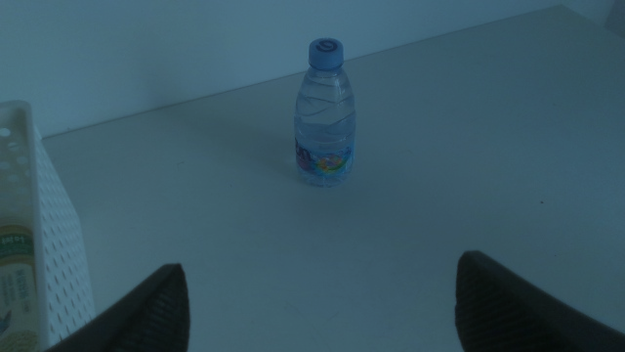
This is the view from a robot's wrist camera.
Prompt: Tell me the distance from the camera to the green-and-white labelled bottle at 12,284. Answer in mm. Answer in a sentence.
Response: The depth is 350 millimeters.

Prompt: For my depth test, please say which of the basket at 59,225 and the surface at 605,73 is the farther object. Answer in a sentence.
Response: The surface at 605,73 lies farther out.

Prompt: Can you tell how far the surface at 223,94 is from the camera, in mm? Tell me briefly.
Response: About 631 millimeters from the camera.

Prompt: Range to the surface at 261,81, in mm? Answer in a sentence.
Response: It's roughly 646 millimeters from the lens.

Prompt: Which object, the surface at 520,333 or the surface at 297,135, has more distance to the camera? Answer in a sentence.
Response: It's the surface at 297,135.

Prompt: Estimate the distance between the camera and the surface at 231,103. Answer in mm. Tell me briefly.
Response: 615 millimeters.

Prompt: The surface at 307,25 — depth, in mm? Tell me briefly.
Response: 613 millimeters, roughly.

